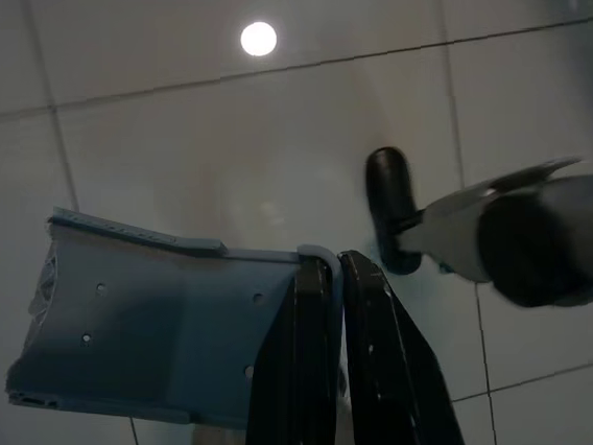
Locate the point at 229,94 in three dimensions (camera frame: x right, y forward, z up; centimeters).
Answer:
(-9.8, 62.0, 18.9)

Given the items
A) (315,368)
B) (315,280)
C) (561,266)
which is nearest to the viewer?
(315,368)

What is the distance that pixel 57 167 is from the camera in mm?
603

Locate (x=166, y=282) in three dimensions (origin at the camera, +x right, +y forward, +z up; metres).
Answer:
(-0.036, 0.120, -0.017)

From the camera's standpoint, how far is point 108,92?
0.598 m

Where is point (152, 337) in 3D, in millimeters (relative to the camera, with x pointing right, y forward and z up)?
(-38, 115, -31)

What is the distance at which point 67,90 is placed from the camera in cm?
59.1

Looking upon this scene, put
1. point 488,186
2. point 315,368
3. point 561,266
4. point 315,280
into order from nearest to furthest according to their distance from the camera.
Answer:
point 315,368 → point 315,280 → point 561,266 → point 488,186

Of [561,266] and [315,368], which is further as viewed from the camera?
[561,266]

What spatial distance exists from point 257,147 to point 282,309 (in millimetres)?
565

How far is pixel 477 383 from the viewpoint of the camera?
0.740 metres

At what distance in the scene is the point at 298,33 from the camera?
0.624m

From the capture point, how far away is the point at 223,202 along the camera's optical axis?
2.092 ft

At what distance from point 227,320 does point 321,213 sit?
55.1 centimetres

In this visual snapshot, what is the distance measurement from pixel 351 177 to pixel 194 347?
1.865 feet

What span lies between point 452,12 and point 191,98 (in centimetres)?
42.6

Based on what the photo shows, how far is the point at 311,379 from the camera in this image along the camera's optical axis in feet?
0.230

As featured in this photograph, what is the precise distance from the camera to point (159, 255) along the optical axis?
0.402ft

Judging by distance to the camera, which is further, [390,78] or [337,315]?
[390,78]

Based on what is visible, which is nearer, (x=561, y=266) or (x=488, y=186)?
(x=561, y=266)

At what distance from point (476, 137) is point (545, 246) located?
45.9 cm

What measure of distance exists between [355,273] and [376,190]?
55.3 cm

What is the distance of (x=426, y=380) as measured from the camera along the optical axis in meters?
0.070
